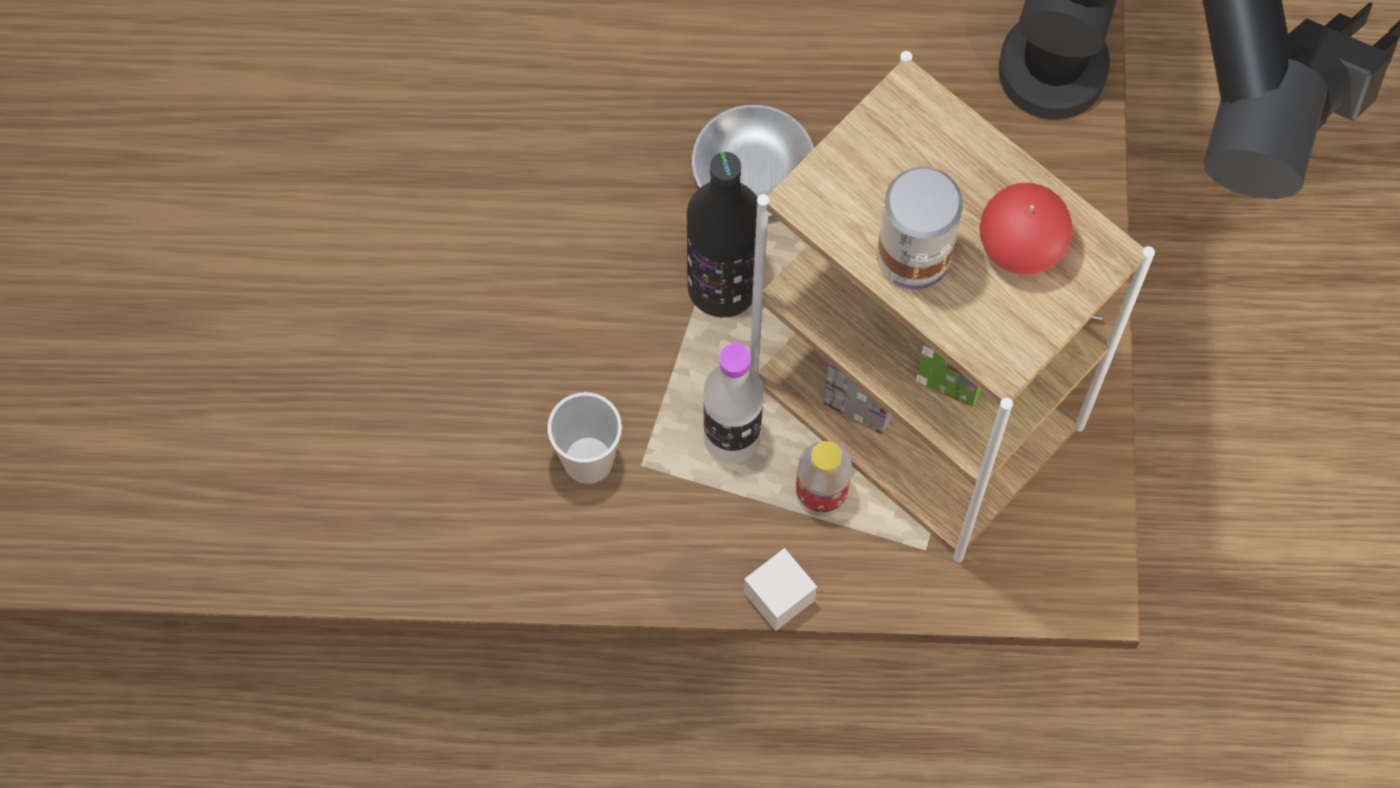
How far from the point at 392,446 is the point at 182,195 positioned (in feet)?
1.216

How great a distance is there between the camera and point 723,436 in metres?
2.772

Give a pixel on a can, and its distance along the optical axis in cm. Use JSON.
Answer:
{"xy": [919, 227], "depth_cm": 229.6}

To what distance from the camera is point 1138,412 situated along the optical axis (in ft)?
11.563

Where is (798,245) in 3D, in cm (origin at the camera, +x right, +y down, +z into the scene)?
(10.5, -15.9, 293.1)

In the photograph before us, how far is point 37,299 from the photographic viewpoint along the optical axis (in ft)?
9.550

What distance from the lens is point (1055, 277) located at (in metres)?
2.413

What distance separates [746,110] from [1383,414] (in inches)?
41.52

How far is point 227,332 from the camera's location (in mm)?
2898

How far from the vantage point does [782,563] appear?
275.9 cm

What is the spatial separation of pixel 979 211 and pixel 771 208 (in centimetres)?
18.4

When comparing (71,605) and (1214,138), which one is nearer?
(1214,138)

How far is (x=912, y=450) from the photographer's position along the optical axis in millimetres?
2835

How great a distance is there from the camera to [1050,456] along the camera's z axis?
111.85 inches

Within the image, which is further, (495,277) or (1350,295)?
(1350,295)

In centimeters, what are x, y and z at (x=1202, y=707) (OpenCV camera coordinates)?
(62.1, 38.8, 339.3)

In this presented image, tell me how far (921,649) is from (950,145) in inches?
43.47

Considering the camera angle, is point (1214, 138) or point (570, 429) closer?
point (1214, 138)
